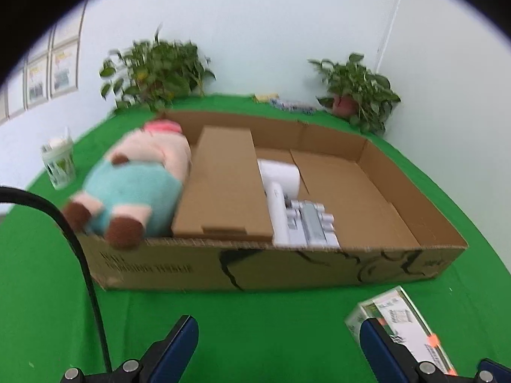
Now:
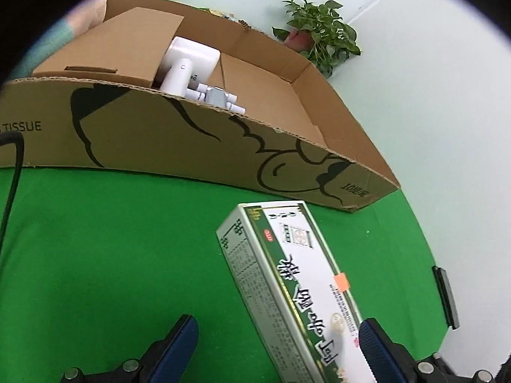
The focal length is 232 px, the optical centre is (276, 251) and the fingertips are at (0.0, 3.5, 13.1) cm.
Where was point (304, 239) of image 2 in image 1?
[405, 317]
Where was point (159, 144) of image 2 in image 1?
[288, 274]
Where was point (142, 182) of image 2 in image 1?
[278, 297]
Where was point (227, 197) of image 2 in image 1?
[340, 297]
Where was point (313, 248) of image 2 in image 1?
[412, 321]
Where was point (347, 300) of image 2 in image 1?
[438, 352]
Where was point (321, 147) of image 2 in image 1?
[398, 248]
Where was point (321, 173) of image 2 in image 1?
[403, 263]
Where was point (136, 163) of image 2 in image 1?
[269, 285]
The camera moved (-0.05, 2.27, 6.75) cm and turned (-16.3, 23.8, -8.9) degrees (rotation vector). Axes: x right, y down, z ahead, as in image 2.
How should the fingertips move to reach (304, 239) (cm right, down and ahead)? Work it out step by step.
Same point in image 1: (405, 317)
Lens distortion: too large to triangulate
Estimated depth ≈ 14.3 cm
Right of the camera = (x − centre x) × depth / focal length = (304 − 276) × 14.3 / 232 = 1.7 cm
Down from the camera = (y − centre y) × depth / focal length = (239 − 251) × 14.3 / 232 = -0.7 cm
From the fingertips = (right, down, depth) − fingertips = (1.7, -0.7, 14.3) − (0.0, 3.5, 13.1) = (1.7, -4.2, 1.2) cm
Between the fingers? no
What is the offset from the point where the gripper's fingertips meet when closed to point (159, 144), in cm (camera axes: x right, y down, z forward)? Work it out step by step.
Same point in image 1: (288, 274)
Lens distortion: too large to triangulate
Estimated depth ≈ 11.1 cm
Right of the camera ≈ -6.7 cm
Down from the camera ≈ -6.2 cm
From the fingertips = (right, down, depth) − fingertips = (-6.7, -6.2, 11.1) − (0.0, 3.5, 13.1) = (-6.7, -9.7, -2.0) cm
Between the fingers? no
